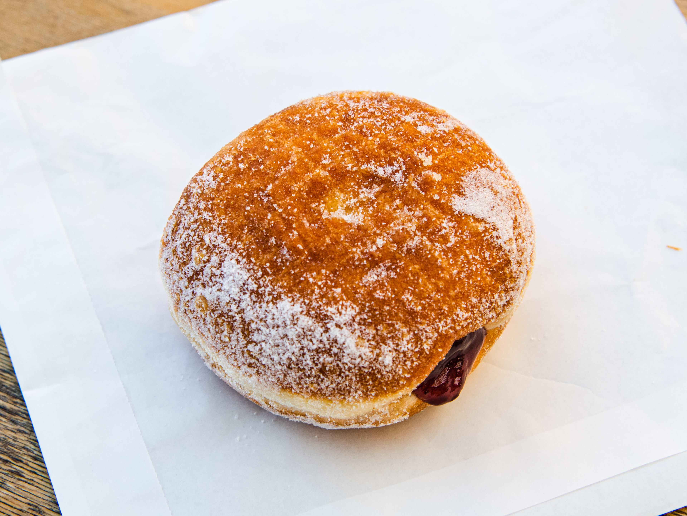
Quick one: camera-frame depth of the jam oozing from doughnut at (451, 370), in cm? That's 17.8 cm.
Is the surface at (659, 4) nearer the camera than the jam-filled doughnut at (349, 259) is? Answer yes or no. No.
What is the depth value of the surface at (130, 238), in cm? That's 22.0 cm.
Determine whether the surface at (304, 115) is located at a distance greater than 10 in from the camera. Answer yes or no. No.
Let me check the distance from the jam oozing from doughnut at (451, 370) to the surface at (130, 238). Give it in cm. 10.4 cm
